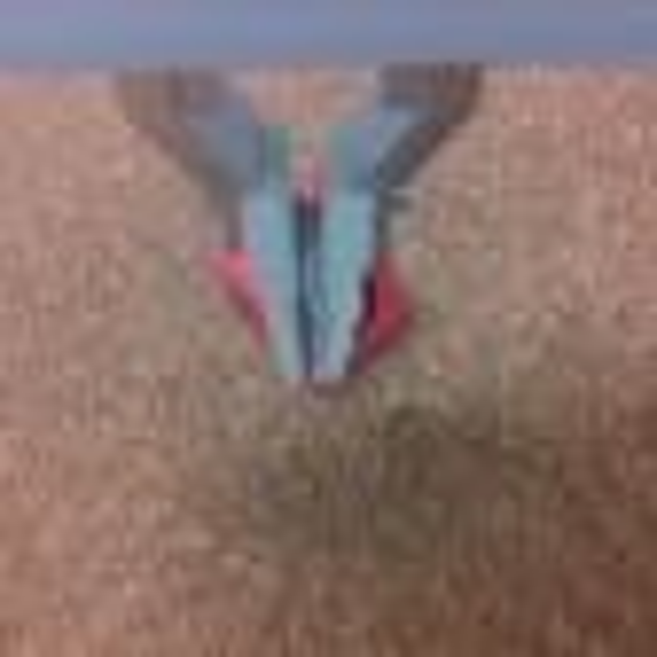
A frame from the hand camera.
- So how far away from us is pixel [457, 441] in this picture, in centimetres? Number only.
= 20.8
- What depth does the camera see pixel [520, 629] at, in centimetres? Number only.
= 17.8
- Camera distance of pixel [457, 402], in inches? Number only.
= 8.4
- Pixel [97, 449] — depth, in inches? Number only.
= 8.9
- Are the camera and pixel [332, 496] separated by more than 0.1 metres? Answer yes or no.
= yes
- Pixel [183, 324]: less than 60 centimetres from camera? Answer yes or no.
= yes
